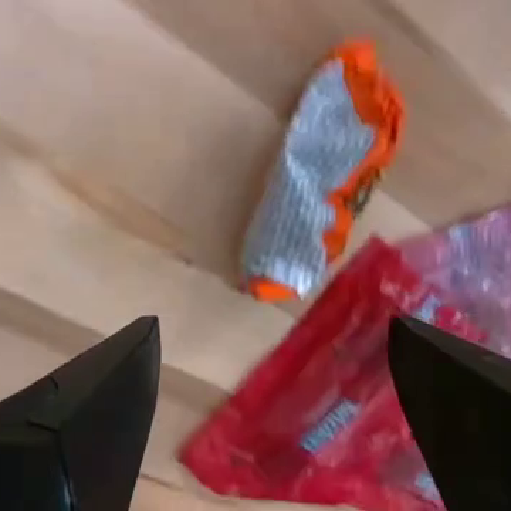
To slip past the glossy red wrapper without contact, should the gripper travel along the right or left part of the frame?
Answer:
left
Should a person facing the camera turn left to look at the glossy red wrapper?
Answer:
yes
